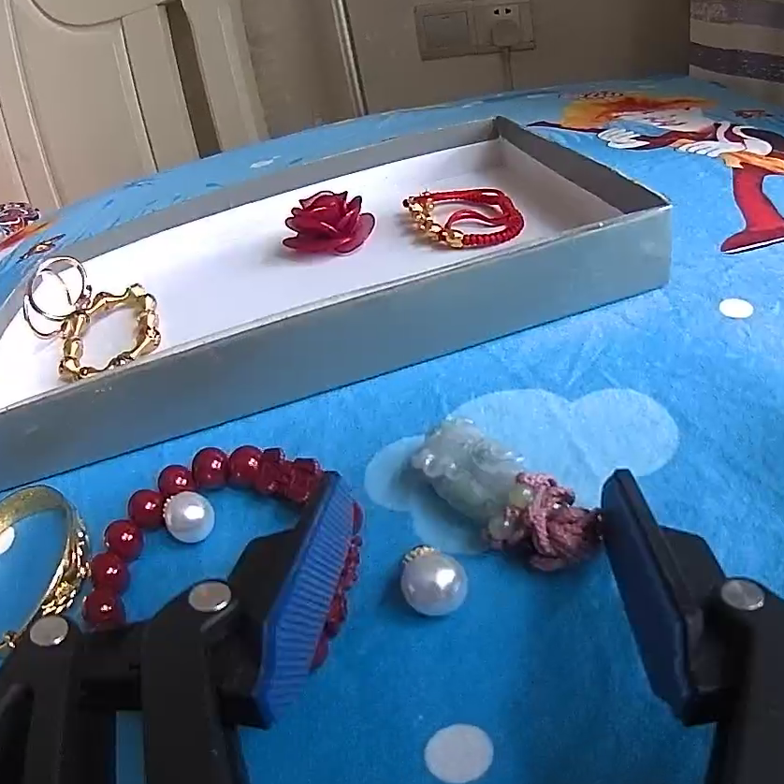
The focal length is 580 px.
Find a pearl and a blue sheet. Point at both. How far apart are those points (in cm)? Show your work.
Pearl: pixel (434, 583), depth ≈ 11.1 cm
Blue sheet: pixel (783, 430), depth ≈ 14.3 cm
Gap in the image plane ≈ 9.7 cm
Depth gap = 14.3 - 11.1 = 3.2 cm
Total distance = sqrt(gap in the image plane^2 + depth gap^2) = sqrt(9.7^2 + 3.2^2) = 10.2 cm
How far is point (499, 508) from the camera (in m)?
0.12
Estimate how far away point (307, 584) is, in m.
0.08
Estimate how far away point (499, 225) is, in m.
0.26
